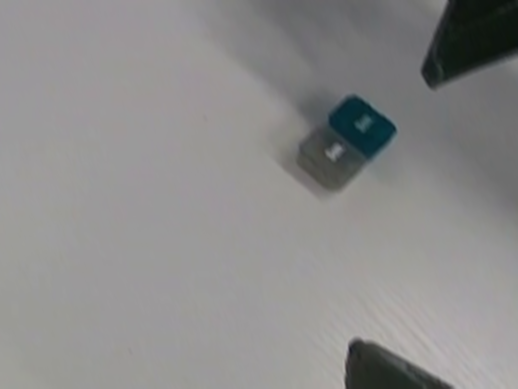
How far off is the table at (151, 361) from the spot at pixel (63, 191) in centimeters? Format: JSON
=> {"estimate_cm": 12.9}
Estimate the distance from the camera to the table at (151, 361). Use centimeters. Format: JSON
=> {"estimate_cm": 39.7}
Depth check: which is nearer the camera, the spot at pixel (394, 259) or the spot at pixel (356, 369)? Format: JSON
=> {"estimate": "spot at pixel (356, 369)"}
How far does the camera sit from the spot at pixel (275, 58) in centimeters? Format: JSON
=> {"estimate_cm": 49.2}
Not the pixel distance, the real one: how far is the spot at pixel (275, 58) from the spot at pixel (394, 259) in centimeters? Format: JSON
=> {"estimate_cm": 16.6}
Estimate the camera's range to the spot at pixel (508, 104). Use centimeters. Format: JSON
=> {"estimate_cm": 49.5}
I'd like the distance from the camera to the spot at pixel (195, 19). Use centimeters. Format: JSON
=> {"estimate_cm": 49.8}
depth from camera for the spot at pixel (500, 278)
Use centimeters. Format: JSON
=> {"estimate_cm": 44.4}
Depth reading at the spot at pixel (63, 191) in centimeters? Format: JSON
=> {"estimate_cm": 43.5}
